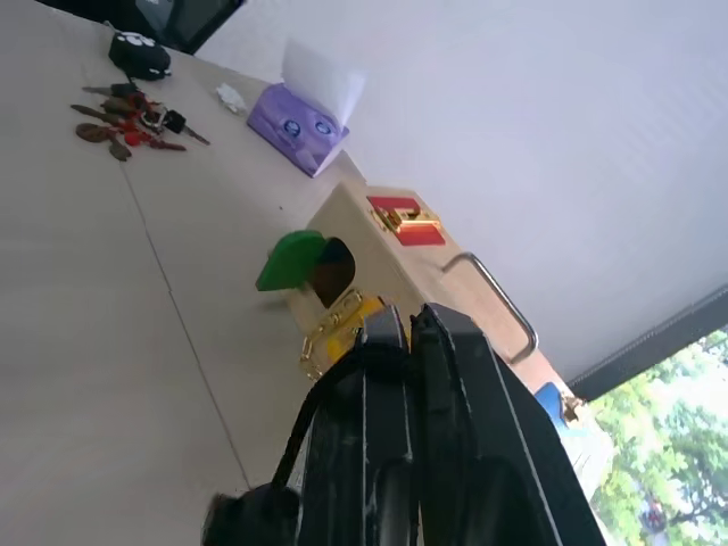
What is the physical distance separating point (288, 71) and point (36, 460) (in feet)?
1.642

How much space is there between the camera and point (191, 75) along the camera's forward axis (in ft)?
1.904

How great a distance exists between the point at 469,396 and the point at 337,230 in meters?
0.311

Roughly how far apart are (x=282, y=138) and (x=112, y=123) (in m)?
0.211

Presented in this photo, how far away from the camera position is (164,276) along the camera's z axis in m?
0.353

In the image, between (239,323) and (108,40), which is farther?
(108,40)

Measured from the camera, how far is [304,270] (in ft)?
1.257

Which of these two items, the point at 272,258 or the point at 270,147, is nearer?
the point at 272,258

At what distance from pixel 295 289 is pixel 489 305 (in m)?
0.171

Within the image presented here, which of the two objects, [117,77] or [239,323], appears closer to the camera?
[239,323]

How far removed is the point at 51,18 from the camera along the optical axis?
47.3 centimetres

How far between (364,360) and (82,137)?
42.2 centimetres

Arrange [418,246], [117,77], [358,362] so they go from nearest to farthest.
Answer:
1. [358,362]
2. [418,246]
3. [117,77]

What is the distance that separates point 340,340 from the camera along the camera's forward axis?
0.364 meters

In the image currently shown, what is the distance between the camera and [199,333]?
1.115ft

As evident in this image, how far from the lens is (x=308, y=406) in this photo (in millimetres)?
71

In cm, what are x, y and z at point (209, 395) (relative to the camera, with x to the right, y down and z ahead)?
(-10.7, 8.6, 31.5)

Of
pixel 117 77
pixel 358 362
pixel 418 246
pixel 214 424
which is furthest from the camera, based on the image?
pixel 117 77

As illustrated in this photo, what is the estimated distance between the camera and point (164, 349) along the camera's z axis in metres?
0.315

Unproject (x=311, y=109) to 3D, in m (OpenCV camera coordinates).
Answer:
(-0.065, -0.212, 0.577)

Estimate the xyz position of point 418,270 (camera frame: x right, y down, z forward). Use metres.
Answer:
(0.044, -0.003, 0.348)

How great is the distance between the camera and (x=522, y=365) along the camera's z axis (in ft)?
1.179

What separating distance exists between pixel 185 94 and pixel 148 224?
9.60 inches
